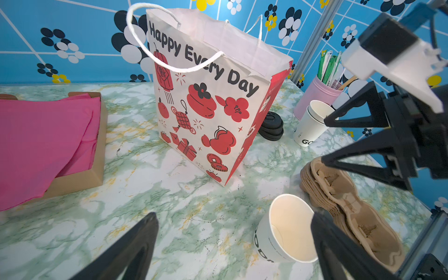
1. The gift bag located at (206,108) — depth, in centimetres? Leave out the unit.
25.4
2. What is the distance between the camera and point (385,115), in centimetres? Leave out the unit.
21.6
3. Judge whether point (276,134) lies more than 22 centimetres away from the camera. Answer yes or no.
Yes.
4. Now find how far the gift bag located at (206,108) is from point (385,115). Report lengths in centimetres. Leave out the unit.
25.6
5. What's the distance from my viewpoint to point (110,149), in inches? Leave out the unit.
14.0
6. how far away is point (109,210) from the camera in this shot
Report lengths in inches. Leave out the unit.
11.1
